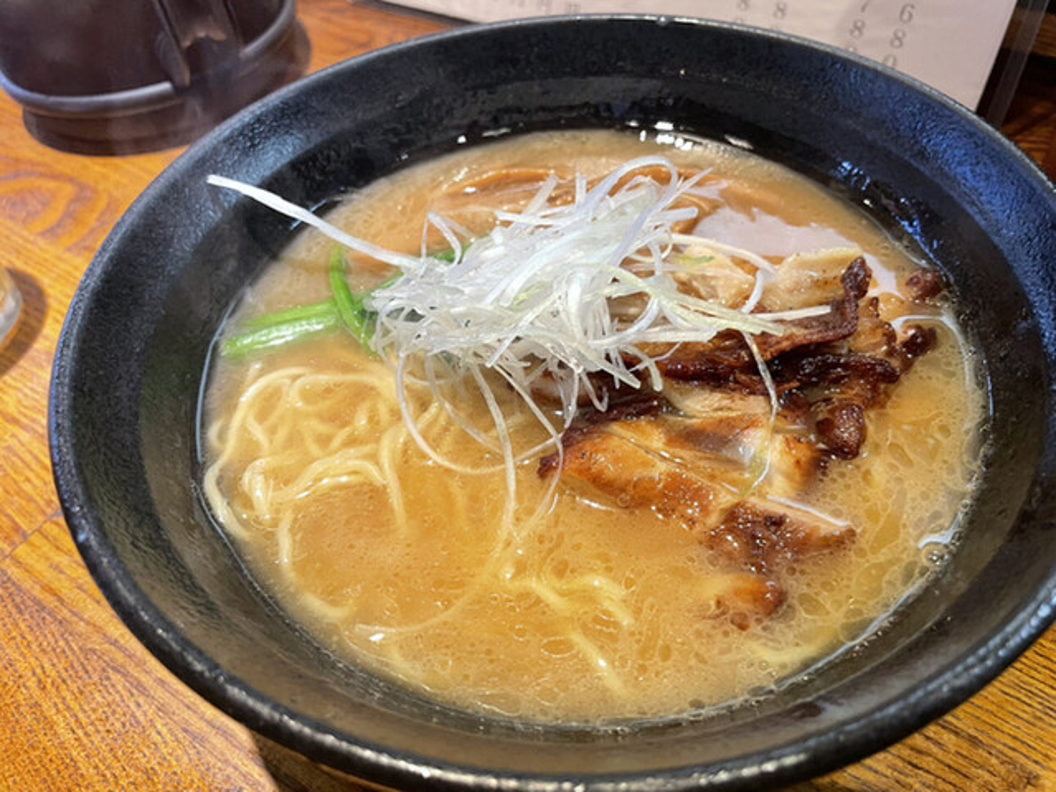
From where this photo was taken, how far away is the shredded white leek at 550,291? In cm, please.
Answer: 24.2
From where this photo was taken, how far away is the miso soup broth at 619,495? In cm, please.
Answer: 22.9
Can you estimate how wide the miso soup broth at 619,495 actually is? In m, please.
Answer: 0.155
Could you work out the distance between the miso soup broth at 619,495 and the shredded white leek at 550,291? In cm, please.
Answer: 4.5
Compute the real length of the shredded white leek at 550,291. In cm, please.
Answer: 13.1
